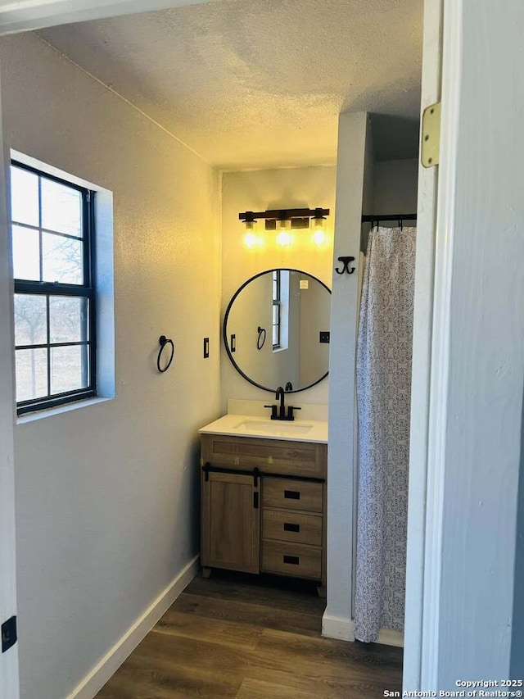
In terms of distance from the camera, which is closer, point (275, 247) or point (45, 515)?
point (45, 515)

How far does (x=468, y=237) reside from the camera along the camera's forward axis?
22.4 inches

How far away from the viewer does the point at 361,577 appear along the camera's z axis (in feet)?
7.46

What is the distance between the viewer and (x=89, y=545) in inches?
75.2

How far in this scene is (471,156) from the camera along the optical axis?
56cm

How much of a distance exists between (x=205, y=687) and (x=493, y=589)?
1906mm

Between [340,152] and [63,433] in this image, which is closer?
[63,433]

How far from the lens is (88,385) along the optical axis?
203 cm

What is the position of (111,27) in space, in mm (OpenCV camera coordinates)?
(-480, -1028, 1516)

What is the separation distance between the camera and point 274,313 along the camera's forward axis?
318cm

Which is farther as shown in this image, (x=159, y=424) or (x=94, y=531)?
(x=159, y=424)

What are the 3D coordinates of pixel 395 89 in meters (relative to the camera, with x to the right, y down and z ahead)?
(0.56, -1.09, 2.00)

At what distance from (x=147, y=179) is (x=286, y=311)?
1270 millimetres

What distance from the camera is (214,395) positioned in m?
3.21

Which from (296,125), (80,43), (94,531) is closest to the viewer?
(80,43)

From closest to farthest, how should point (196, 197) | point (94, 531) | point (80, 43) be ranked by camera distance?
1. point (80, 43)
2. point (94, 531)
3. point (196, 197)

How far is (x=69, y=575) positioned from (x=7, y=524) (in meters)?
1.00

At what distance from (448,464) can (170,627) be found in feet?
7.58

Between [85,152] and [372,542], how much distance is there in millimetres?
2103

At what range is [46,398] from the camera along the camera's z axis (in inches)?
69.8

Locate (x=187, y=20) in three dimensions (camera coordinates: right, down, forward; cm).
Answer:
(-23, -103, 148)

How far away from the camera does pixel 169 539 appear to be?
8.57ft

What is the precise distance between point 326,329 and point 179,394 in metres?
1.05
